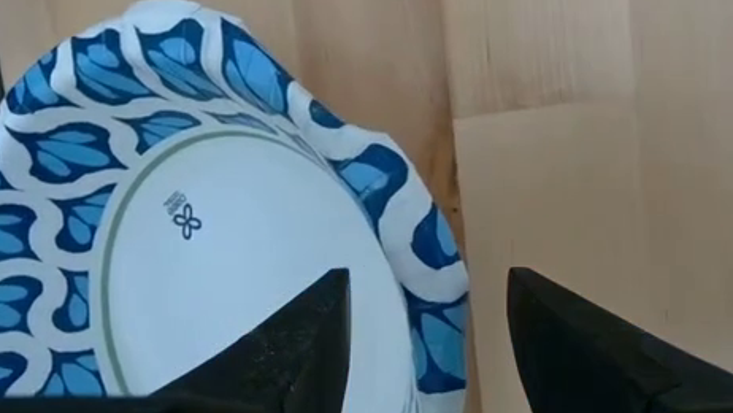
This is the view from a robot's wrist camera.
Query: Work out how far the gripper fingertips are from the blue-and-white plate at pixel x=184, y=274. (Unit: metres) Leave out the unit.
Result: 0.108
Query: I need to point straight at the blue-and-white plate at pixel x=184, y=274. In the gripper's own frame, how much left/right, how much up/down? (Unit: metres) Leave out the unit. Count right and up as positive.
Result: -0.082, -0.032
